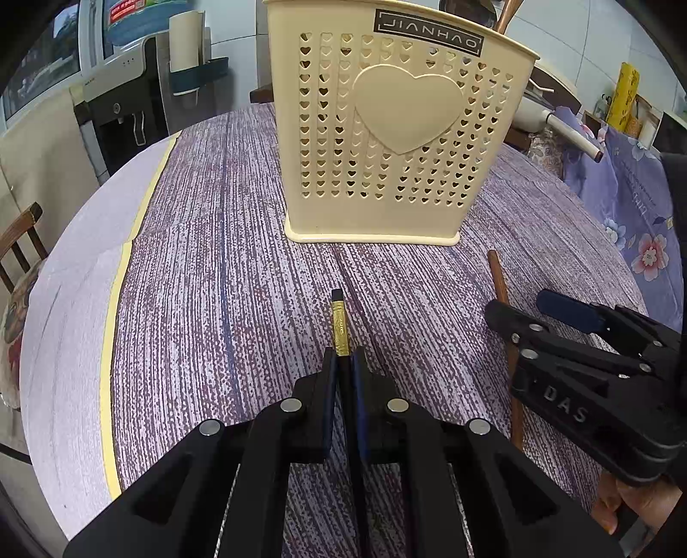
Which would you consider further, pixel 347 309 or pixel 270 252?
pixel 270 252

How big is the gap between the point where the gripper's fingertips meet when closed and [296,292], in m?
0.048

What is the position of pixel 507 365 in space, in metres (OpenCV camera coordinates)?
(0.097, 0.046, 0.131)

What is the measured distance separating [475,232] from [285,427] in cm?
20.4

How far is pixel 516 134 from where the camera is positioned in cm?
50.9

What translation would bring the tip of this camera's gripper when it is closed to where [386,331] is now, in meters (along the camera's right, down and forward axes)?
(0.023, -0.011, 0.011)

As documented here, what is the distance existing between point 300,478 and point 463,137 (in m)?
0.190

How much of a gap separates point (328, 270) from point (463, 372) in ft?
0.331

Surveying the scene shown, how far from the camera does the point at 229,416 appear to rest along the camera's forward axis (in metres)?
0.107

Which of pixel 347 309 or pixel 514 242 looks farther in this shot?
pixel 514 242

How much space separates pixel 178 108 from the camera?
0.468 meters

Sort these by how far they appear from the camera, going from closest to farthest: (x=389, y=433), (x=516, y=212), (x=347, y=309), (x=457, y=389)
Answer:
(x=389, y=433) < (x=457, y=389) < (x=347, y=309) < (x=516, y=212)

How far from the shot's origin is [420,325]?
0.145 m

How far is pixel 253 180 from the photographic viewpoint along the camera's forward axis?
0.730ft

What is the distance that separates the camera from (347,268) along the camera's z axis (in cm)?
16.6

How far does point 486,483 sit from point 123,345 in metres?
0.188

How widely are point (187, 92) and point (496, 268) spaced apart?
72.3cm

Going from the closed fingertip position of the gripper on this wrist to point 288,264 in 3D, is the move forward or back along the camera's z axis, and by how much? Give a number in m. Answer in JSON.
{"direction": "forward", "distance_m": 0.035}

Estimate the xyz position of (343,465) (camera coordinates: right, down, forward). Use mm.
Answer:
(-1, 79, 98)

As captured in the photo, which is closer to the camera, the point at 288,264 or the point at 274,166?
the point at 288,264

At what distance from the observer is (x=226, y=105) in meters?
0.632

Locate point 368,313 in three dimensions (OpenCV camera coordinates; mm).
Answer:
(13, 14, 148)

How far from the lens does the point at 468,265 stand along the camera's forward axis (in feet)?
0.579

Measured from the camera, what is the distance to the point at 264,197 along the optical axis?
0.208 metres

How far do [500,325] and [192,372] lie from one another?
0.170m

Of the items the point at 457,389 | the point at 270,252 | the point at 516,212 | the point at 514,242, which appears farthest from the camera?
the point at 516,212

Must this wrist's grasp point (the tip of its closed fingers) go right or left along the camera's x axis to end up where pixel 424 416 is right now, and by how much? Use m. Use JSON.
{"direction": "right", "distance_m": 0.025}
